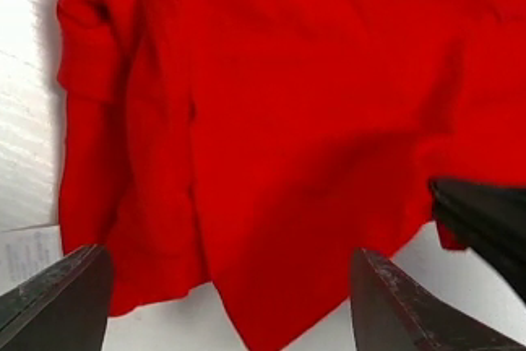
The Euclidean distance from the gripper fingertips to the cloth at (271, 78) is 15 centimeters.
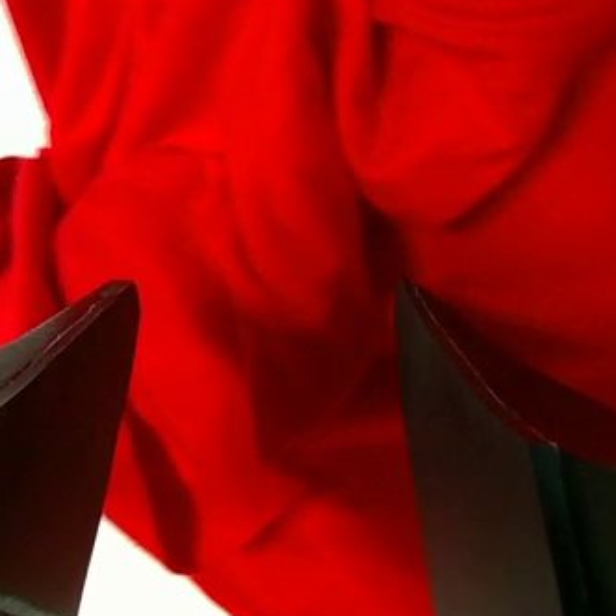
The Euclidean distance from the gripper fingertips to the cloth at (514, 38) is 7 centimeters.
